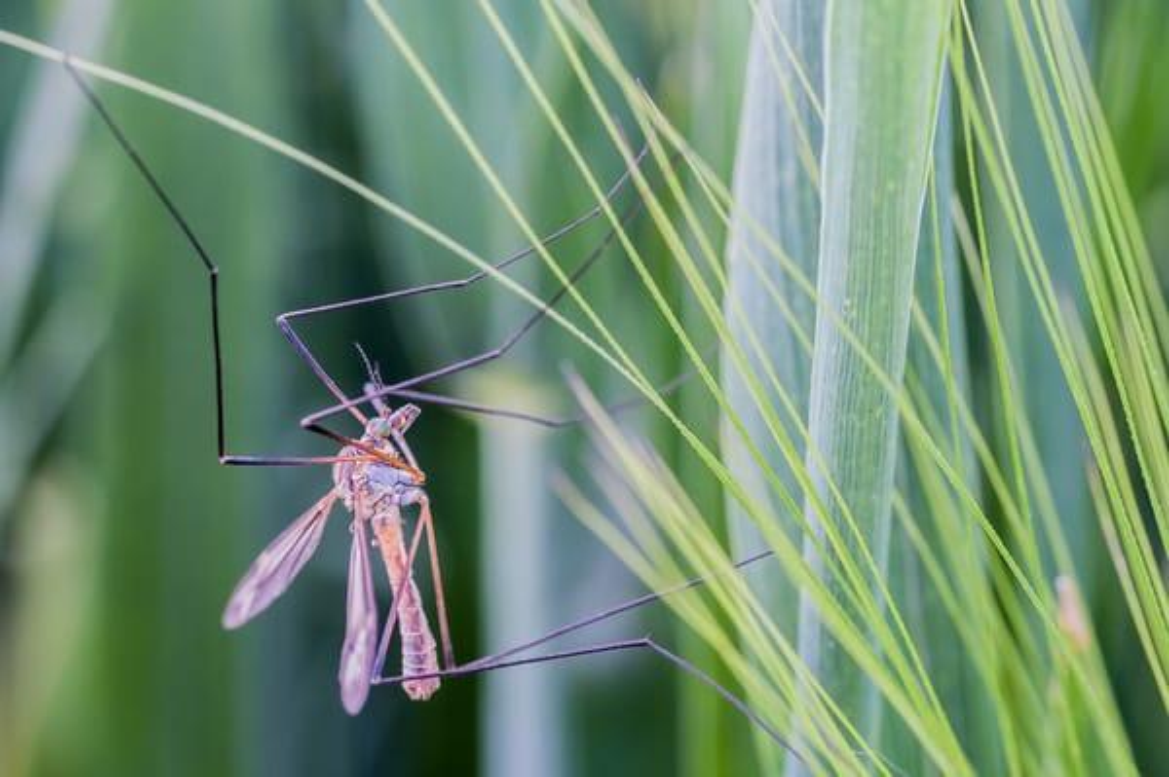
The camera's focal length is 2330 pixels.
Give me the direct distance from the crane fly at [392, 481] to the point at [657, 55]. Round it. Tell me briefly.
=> 4 centimetres
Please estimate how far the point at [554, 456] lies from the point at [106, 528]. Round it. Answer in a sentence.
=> I'd say 3 centimetres.
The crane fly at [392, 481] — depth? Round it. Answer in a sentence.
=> I'd say 14 centimetres.
